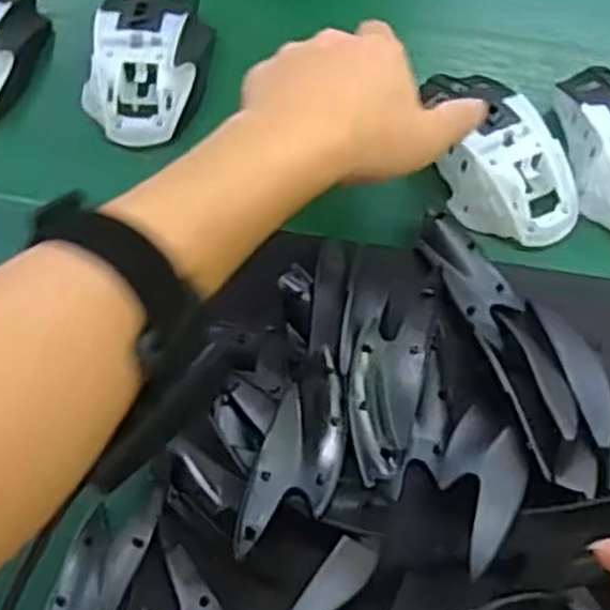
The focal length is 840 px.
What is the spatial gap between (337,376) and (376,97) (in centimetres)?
12.2

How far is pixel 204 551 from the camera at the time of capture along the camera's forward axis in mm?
359

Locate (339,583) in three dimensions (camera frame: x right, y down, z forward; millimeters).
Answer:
(14, 113, 347)

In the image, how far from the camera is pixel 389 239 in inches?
19.05

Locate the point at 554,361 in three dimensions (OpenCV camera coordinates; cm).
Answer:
(11.2, 2.5, 38.8)

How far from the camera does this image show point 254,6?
1.11 m

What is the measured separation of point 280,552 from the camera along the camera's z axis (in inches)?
14.30

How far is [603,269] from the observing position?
461mm

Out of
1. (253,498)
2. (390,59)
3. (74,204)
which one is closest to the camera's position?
(74,204)

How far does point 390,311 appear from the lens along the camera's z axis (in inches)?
15.54

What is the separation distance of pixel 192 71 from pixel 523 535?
0.980 ft

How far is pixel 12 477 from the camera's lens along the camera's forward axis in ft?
0.81

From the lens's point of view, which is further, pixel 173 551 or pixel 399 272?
pixel 399 272

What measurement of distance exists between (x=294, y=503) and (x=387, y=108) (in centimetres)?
17.0

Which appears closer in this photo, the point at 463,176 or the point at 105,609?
the point at 105,609

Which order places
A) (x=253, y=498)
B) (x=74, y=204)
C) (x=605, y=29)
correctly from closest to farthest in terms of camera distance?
(x=74, y=204)
(x=253, y=498)
(x=605, y=29)

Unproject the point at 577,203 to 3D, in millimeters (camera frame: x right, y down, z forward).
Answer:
(144, -54, 456)

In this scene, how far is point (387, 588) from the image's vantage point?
363mm

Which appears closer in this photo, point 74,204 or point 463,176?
point 74,204

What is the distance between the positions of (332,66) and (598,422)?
0.19m

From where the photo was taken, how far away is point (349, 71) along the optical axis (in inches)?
14.14

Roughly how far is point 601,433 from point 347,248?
0.469 ft

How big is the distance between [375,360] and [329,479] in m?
0.06
